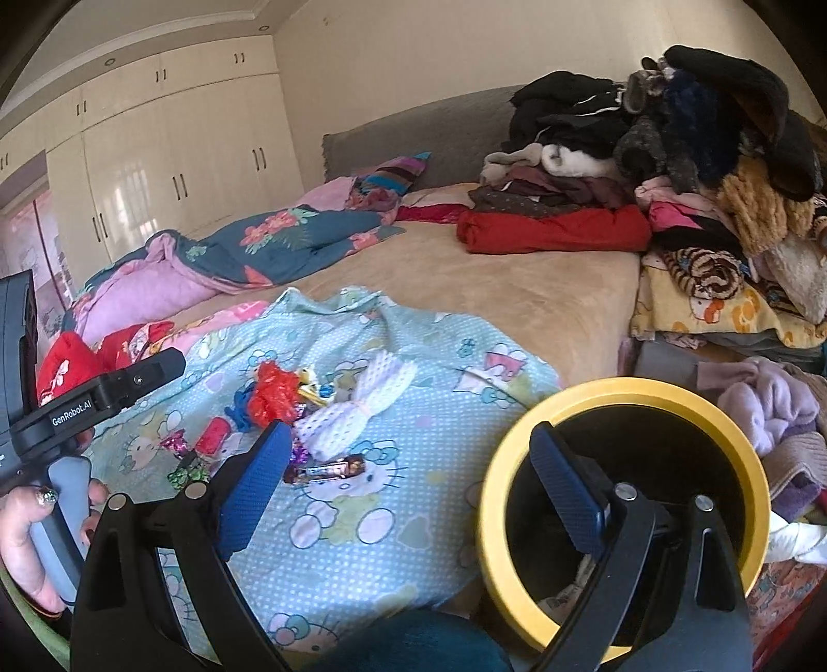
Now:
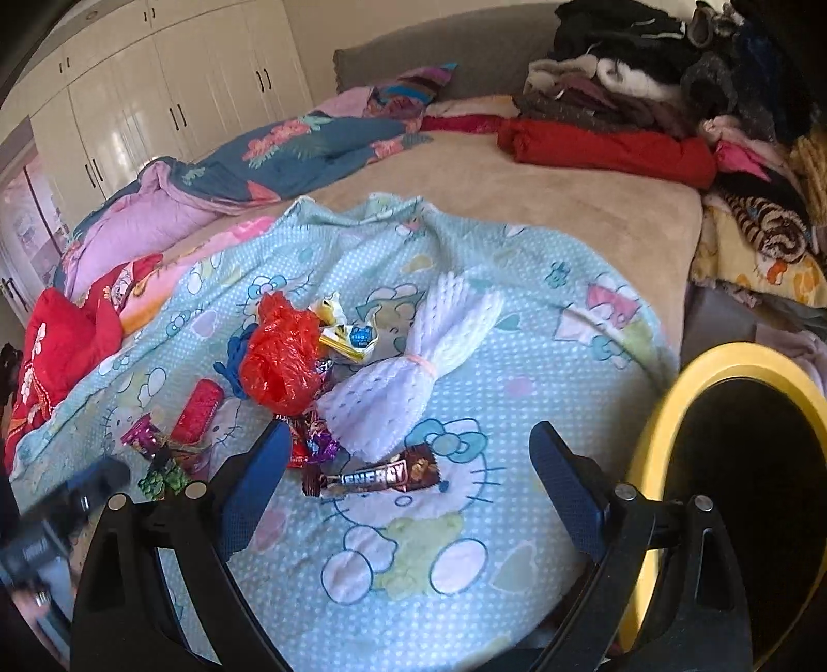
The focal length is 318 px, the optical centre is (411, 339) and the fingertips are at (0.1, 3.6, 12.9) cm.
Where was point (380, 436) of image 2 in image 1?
[330, 444]
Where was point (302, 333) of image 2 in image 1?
[288, 385]
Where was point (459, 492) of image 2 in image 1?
[379, 481]
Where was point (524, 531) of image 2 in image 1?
[420, 506]
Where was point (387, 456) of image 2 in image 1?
[334, 458]
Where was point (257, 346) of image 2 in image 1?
[260, 391]
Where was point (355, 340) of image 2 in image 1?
[322, 393]
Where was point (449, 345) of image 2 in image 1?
[376, 394]
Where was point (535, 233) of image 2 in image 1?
[453, 318]
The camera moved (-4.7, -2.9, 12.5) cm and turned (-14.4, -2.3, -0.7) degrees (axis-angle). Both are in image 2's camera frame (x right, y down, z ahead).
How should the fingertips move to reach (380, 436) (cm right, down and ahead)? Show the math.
Same point in image 1: (330, 444)
Lens distortion: too large to triangulate
Depth ≈ 16.8 cm
Right of the camera ≈ -1.7 cm
Down from the camera ≈ 5.4 cm
From the fingertips = (right, down, depth) - fingertips = (-1.7, 5.4, 16.8) - (0.1, 3.6, 12.9) = (-1.8, 1.8, 3.9) cm
Between the fingers? no
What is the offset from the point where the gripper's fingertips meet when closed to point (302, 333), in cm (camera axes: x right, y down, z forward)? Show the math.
Same point in image 1: (288, 385)
Lens distortion: too large to triangulate
Depth ≈ 19.2 cm
Right of the camera ≈ -6.9 cm
Down from the camera ≈ -0.4 cm
From the fingertips = (right, down, depth) - fingertips = (-6.9, -0.4, 19.2) - (0.1, 3.6, 12.9) = (-7.0, -4.0, 6.3) cm
Between the fingers? no
